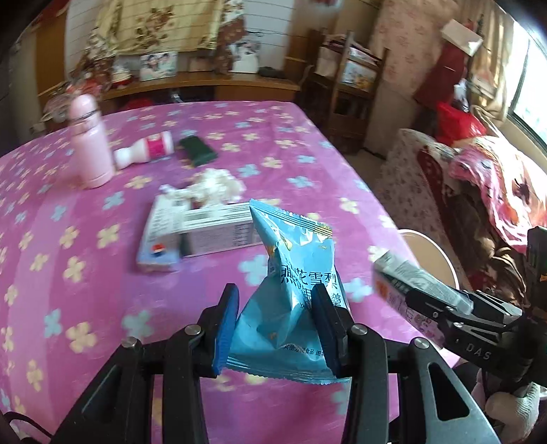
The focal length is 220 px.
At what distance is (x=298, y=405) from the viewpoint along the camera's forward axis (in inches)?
5.94

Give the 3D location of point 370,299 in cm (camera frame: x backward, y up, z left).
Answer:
(-24.7, -9.9, -12.6)

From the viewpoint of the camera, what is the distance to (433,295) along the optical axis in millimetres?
137

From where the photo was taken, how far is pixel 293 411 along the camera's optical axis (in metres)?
0.147

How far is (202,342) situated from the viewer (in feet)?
0.220

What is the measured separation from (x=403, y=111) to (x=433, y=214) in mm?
1108

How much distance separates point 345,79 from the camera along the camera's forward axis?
3.826 ft

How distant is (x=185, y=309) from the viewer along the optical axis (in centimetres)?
20.0

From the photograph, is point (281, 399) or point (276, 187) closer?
point (281, 399)

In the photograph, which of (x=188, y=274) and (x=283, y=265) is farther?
(x=188, y=274)

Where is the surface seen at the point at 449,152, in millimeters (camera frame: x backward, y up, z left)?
(-649, 306, -738)

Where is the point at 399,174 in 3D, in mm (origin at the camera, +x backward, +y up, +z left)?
(-882, 233, -594)

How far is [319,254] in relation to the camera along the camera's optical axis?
0.133 m

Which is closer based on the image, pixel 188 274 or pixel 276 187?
pixel 188 274

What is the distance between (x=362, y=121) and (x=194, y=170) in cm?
143.1

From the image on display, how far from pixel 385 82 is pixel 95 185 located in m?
1.802

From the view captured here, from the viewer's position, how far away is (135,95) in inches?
40.14

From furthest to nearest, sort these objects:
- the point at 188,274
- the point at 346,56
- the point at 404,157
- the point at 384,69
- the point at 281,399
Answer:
the point at 384,69 → the point at 346,56 → the point at 404,157 → the point at 188,274 → the point at 281,399

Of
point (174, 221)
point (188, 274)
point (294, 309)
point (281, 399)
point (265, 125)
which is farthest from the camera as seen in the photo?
point (265, 125)

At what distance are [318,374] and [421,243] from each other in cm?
56.7

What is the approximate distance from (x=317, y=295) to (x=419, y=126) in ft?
5.899

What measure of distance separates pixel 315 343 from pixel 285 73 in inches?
72.26

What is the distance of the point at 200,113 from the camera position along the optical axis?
1.802 feet
